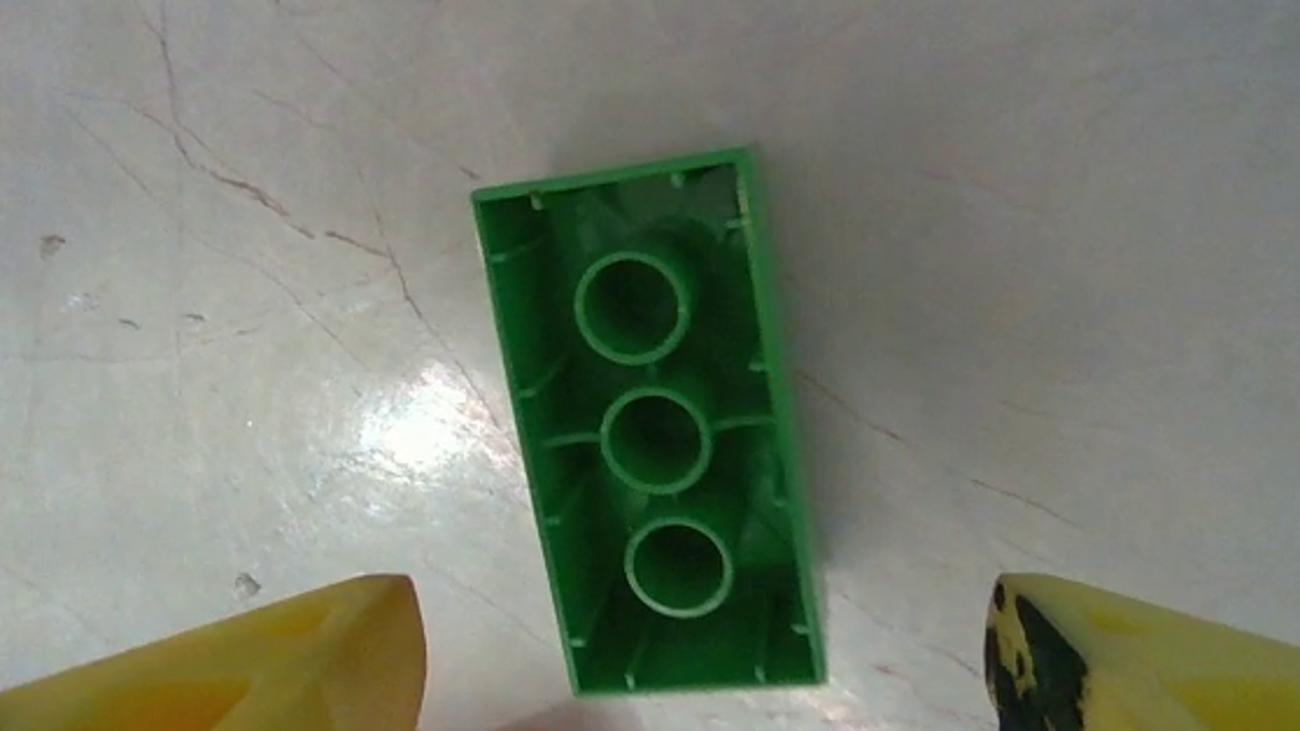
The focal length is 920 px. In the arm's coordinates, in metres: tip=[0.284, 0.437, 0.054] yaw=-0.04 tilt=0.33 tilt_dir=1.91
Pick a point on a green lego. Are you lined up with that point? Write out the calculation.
Green lego: pixel (653, 450)
Spot straight below the gripper: (720, 546)
Gap right in the image ≈ -0.008 m
Gap up in the image ≈ 0.012 m
Image right, in the arm's axes = (cos(yaw), sin(yaw)) = (cos(-0.04), sin(-0.04)) = (0.999, -0.040)
Image up, in the arm's axes = (-sin(yaw), cos(yaw)) = (0.040, 0.999)
Move = gap right × image right + gap up × image up = -0.008 × (0.999, -0.040) + 0.012 × (0.040, 0.999) = (-0.008, 0.012) m
Goal = tip + move = (0.284, 0.437) + (-0.008, 0.012) = (0.276, 0.449) m
Distance to move = √((-0.008)² + 0.012²) = 0.014 m
Lined up (within 0.02 m)? 0.014 < 0.02, so yes
